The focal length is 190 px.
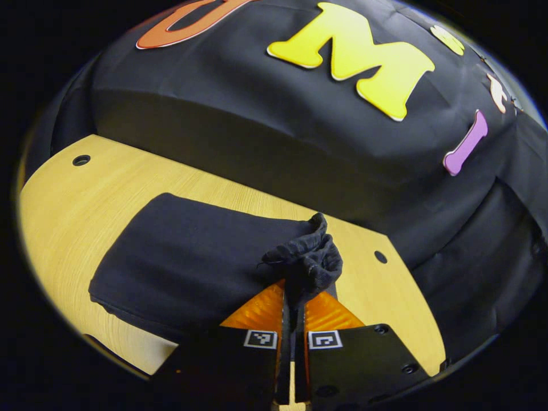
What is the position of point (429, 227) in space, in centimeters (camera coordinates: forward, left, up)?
(53.9, -62.6, -10.0)

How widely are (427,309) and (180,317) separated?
59.9 cm

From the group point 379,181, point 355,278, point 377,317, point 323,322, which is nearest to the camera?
point 323,322

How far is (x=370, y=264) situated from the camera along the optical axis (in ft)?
1.30

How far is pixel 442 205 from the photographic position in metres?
0.47

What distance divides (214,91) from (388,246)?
710 millimetres

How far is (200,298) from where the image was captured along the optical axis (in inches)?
5.69

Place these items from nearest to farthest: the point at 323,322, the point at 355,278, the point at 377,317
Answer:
the point at 323,322
the point at 377,317
the point at 355,278

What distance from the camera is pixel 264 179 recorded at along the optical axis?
435mm

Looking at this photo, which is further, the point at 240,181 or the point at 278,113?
the point at 240,181

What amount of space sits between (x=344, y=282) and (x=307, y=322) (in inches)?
10.86

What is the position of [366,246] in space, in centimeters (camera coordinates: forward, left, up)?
(46.4, -26.4, -13.6)

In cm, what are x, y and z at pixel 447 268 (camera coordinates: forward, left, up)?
(54.2, -85.0, -36.1)

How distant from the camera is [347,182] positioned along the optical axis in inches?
16.74

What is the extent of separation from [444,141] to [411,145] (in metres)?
0.14

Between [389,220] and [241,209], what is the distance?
47.5 centimetres

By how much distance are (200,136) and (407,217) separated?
0.69m

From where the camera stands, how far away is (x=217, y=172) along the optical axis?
0.43 metres

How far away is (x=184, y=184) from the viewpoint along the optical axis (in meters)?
0.36

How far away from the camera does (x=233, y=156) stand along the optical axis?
0.39 m

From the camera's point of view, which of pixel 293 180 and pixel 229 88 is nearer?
pixel 229 88

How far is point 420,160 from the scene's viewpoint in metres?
0.36

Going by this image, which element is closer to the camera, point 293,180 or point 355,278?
point 355,278
